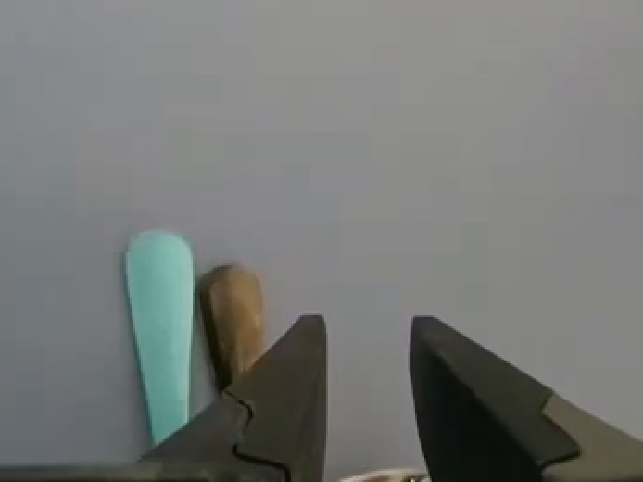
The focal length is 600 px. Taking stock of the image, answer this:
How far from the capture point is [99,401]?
15.1 cm

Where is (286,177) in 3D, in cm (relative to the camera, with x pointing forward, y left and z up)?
(17.9, 1.1, 1.9)

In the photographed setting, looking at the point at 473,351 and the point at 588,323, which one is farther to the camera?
the point at 588,323

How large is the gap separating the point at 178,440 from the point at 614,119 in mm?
223

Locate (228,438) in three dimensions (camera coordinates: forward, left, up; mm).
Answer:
(62, 10, -21)

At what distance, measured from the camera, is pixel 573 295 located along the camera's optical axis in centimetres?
21.0

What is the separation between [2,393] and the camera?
14.4 cm

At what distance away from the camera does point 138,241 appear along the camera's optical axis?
0.527 ft

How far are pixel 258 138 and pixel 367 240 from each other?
0.04 meters

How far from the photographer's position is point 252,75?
0.18m

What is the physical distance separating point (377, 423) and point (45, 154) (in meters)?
0.12

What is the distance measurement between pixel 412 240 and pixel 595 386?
0.278 ft

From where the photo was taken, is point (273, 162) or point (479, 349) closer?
point (479, 349)

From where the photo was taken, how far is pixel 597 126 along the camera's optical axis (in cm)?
22.7

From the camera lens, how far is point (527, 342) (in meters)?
0.20

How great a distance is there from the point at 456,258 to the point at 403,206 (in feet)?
0.08

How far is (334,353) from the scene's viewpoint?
175mm

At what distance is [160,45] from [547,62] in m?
0.14

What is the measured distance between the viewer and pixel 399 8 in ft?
0.67

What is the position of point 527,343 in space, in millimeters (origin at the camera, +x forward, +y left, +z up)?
(199, -68, -34)

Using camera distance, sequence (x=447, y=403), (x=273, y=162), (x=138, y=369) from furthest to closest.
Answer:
1. (x=273, y=162)
2. (x=138, y=369)
3. (x=447, y=403)

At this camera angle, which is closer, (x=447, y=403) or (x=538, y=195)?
(x=447, y=403)

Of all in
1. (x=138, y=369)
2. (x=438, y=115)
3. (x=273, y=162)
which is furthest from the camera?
(x=438, y=115)
